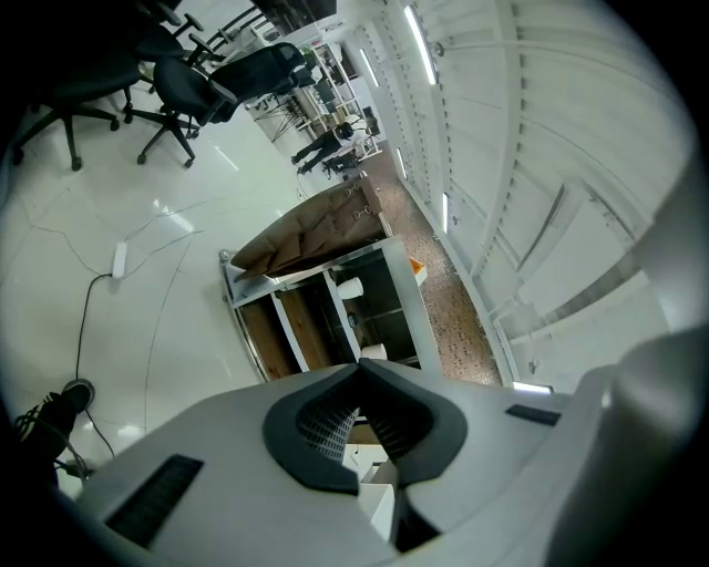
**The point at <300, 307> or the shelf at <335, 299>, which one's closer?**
The shelf at <335, 299>

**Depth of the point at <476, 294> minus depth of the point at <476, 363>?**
Roughly 0.49 meters

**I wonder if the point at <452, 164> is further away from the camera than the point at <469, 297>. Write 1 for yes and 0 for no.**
0

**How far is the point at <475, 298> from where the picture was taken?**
Roughly 3.48 meters

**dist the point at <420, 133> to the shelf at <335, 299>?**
Roughly 4.87 meters

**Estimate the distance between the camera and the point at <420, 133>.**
Roughly 3.24 meters

